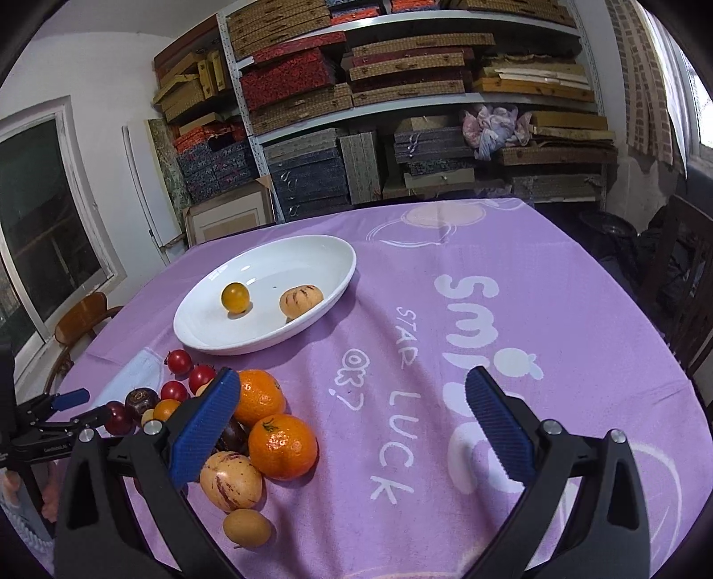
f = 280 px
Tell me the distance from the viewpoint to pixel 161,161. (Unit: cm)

It's about 125.1 centimetres away.

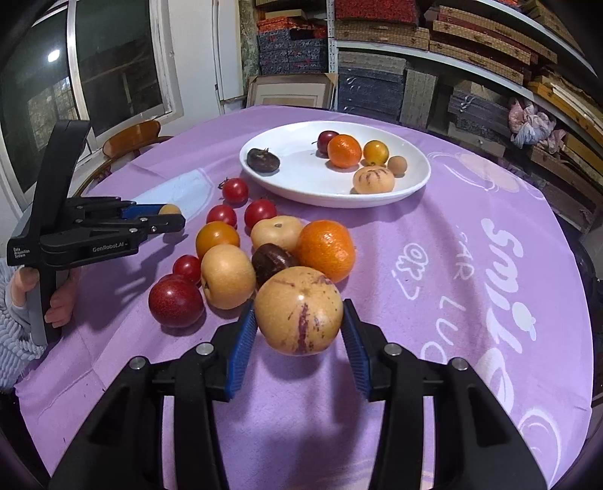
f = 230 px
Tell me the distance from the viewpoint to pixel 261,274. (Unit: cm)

It's about 15.9 centimetres away.

